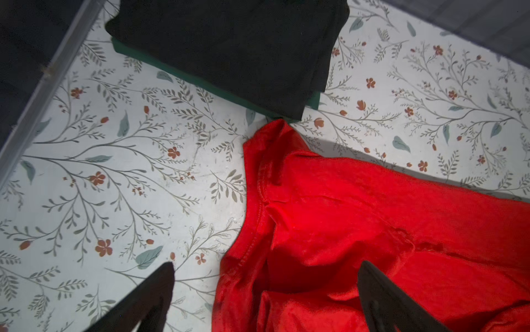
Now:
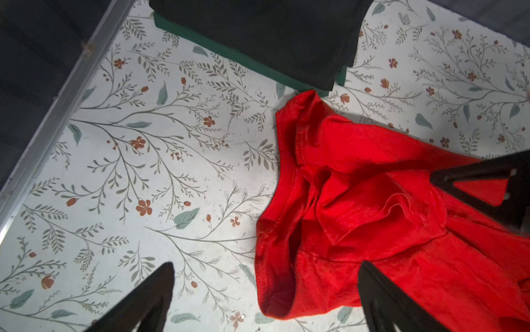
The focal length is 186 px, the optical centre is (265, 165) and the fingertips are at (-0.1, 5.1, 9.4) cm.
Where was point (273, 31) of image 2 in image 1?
[237, 58]
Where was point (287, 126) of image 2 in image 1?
[254, 159]
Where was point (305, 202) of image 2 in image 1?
[271, 240]
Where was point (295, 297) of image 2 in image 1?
out of view
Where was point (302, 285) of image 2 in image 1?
out of view
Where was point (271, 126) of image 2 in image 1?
[240, 155]
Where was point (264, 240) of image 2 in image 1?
[225, 284]
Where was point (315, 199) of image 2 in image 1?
[281, 237]
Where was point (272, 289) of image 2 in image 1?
out of view
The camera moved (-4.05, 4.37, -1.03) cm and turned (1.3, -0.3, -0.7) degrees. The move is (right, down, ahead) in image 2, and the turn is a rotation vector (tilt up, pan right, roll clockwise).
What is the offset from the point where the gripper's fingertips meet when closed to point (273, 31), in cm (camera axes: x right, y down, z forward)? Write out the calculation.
In image 1: (237, 58)
Lens distortion: small
With the camera's turn undone = (237, 58) rotated by (-1.3, 0.3, 0.7) degrees = (240, 63)
Disparity in x = 240 - 273 = -33 px
Pixels from centre = 240 - 265 = -25 px
Depth = (focal length * move right - pixels from centre * move ahead) / disparity = (186 * (-4.05) - (-25) * (-1.03)) / (-33) = (-753.3 - 25.75) / (-33) = -779.05 / (-33) = 23.6 cm
Right of the camera ≈ 1.0 cm
Down from the camera ≈ -15.9 cm
From the fingertips = (right, down, depth) - fingertips = (1.0, -15.9, 23.6) - (-0.1, 5.1, 9.4) = (1.1, -21.0, 14.2) cm
Would the fingertips close on that exact spot? no
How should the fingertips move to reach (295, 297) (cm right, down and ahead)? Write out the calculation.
In image 1: out of view, so can't triangulate
Depth by eye ≈ 17.3 cm
Right of the camera ≈ 2.8 cm
Down from the camera ≈ 11.4 cm
From the fingertips = (right, down, depth) - fingertips = (2.8, 11.4, 17.3) - (-0.1, 5.1, 9.4) = (2.9, 6.3, 7.9) cm
Would the fingertips close on that exact spot? no
